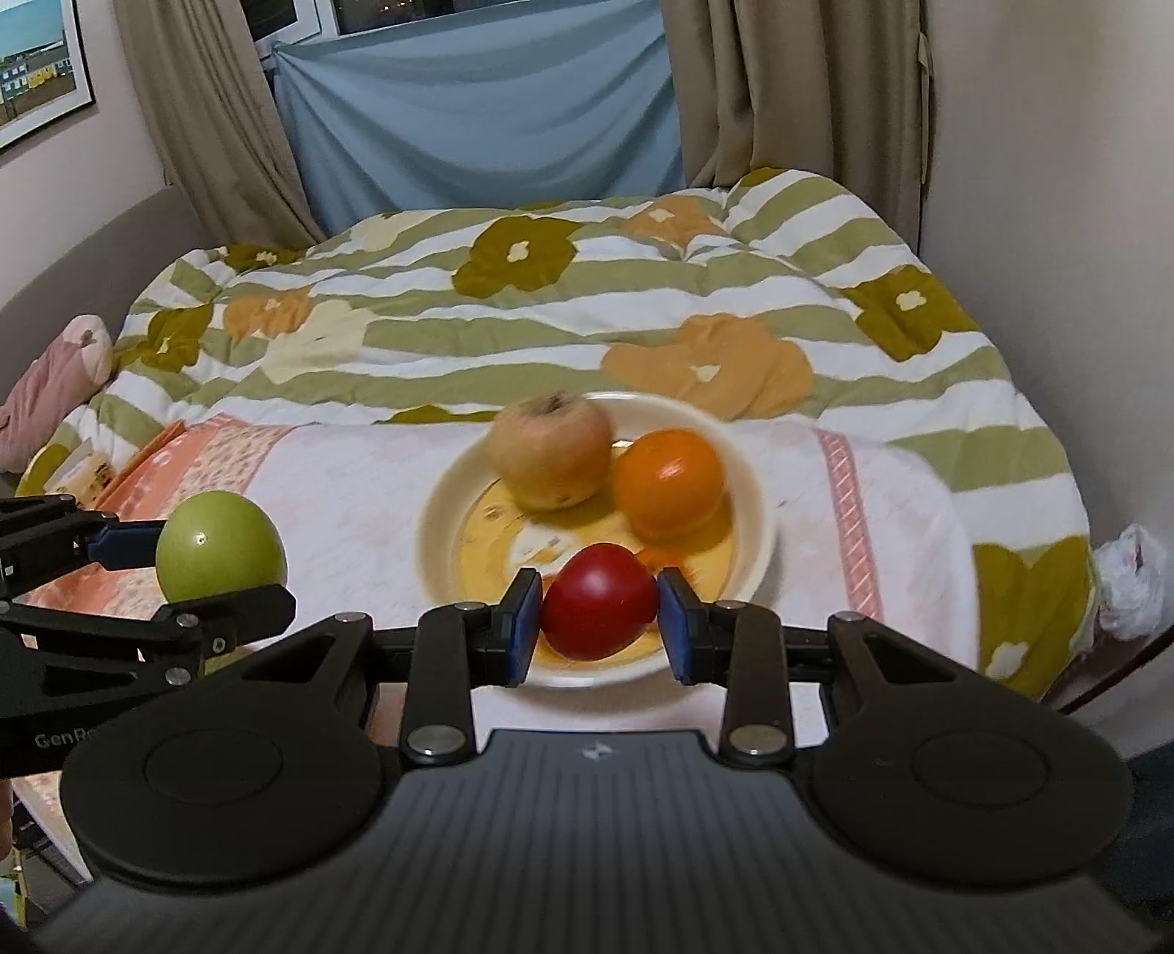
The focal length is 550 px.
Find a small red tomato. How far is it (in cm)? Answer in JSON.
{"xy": [601, 601], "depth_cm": 13.7}
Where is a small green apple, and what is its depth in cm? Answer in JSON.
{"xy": [218, 544], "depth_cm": 15.1}
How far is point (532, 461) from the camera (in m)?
0.293
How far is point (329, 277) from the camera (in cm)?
112.2
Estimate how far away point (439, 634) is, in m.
0.092
